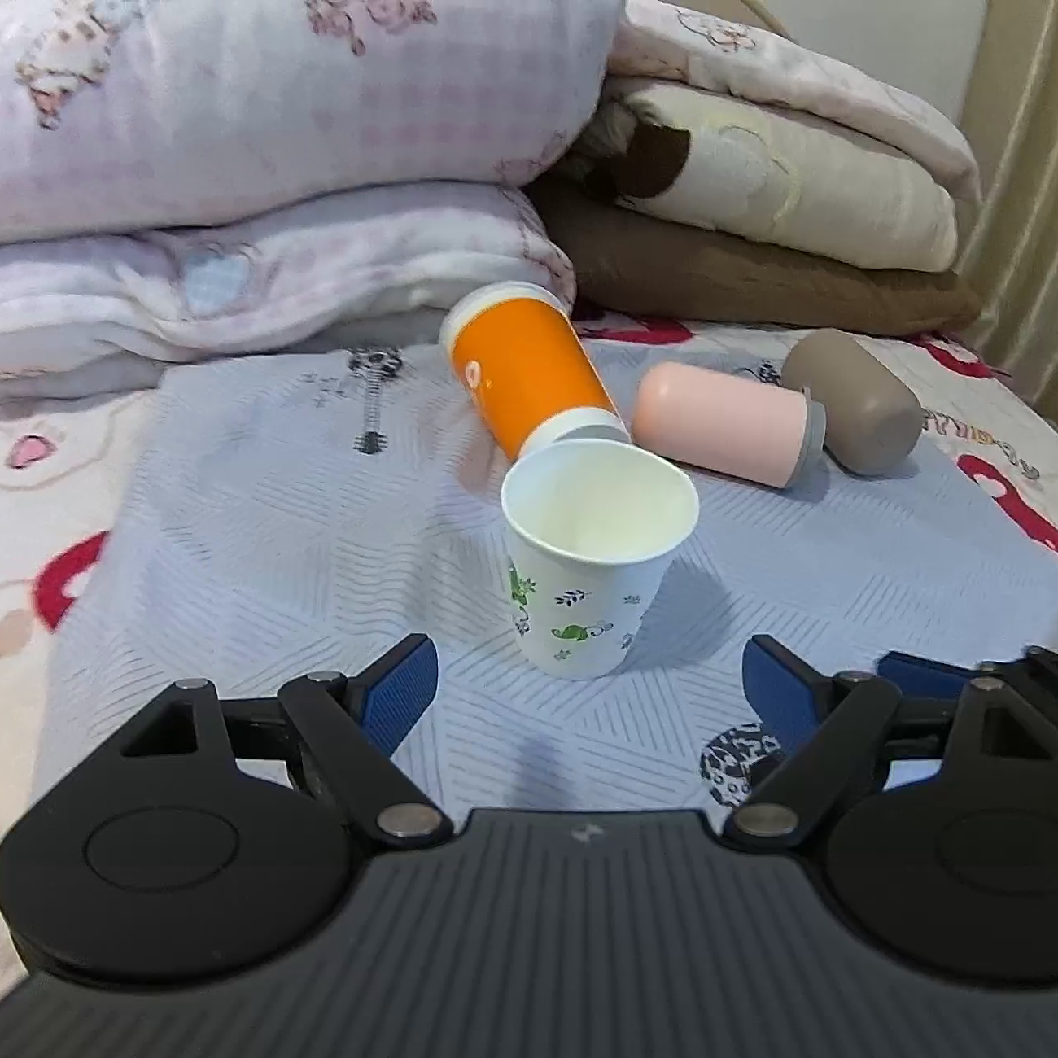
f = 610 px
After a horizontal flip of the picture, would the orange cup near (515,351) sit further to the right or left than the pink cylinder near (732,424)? right
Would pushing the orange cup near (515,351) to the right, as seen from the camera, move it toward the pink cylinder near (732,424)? yes
